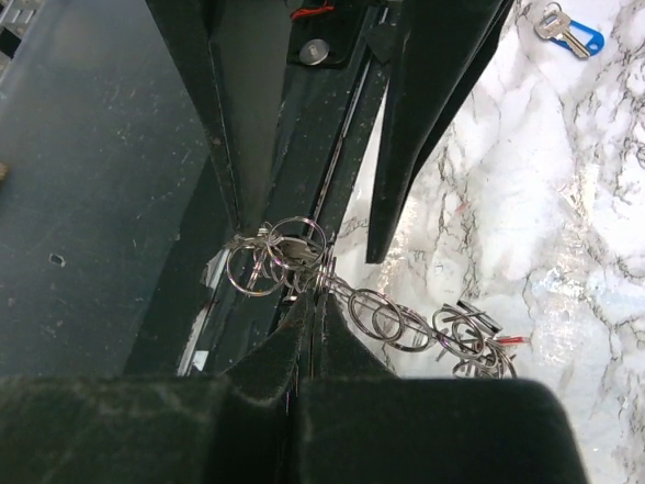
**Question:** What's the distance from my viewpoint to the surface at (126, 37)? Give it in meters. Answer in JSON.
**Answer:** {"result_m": 0.528}

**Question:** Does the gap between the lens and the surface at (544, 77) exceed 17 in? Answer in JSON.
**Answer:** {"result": false}

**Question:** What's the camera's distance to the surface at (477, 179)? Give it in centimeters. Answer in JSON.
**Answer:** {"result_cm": 32.9}

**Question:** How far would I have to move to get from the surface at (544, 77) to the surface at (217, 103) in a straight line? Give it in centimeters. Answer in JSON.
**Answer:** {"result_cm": 32.3}

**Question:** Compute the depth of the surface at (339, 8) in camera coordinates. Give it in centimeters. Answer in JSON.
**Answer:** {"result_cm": 42.9}

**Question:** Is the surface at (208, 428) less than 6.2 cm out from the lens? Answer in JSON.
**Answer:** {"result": true}

